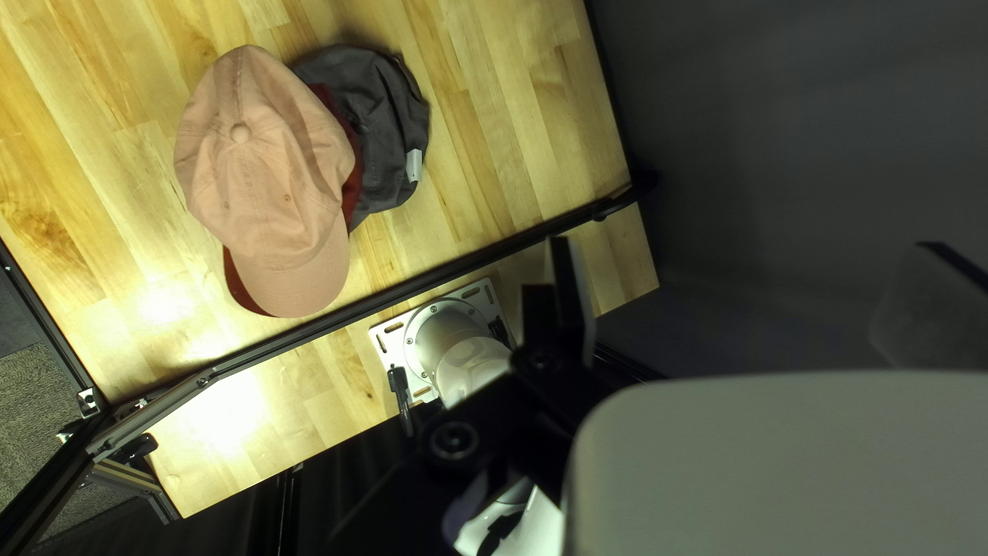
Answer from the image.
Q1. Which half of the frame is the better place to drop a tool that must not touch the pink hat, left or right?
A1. right

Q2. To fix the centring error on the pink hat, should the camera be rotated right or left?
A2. left

